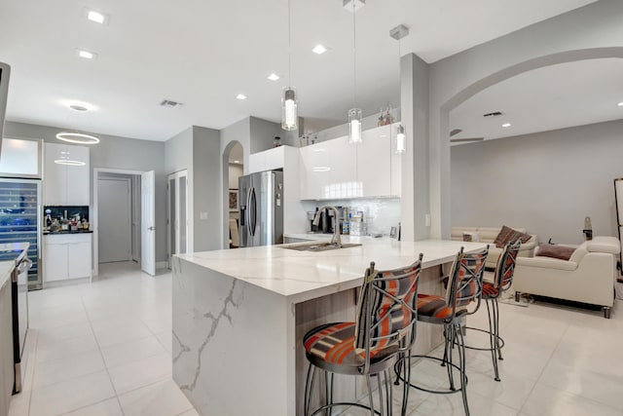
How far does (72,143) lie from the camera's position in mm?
5648

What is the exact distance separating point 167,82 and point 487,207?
7.27 meters

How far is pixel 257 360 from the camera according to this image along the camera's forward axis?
141 cm

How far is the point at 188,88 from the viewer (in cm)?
394

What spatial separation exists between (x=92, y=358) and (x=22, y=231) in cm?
361

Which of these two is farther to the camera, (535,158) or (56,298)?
(535,158)

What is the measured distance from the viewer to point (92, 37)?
2756mm

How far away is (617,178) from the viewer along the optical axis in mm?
5641

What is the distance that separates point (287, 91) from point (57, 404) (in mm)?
2560

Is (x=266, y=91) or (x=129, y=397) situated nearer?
(x=129, y=397)

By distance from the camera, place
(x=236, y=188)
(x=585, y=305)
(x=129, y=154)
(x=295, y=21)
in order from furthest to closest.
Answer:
(x=236, y=188) → (x=129, y=154) → (x=585, y=305) → (x=295, y=21)

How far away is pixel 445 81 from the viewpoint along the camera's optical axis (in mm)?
3172

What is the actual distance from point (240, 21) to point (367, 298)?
245 cm

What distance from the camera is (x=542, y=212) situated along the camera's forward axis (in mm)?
6719

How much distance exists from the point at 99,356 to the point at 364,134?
3.42 metres

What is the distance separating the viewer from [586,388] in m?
2.15

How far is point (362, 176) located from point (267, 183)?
1447mm

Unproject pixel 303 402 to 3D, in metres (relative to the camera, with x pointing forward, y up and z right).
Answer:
(1.64, -1.02, -0.04)

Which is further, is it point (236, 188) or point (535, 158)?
point (236, 188)

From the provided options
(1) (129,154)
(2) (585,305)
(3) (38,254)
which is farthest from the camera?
(1) (129,154)

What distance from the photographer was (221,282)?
1.69m

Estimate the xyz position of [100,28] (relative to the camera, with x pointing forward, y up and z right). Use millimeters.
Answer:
(2627, 1510, -1777)

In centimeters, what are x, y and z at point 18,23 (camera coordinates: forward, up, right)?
(255, 151, -240)
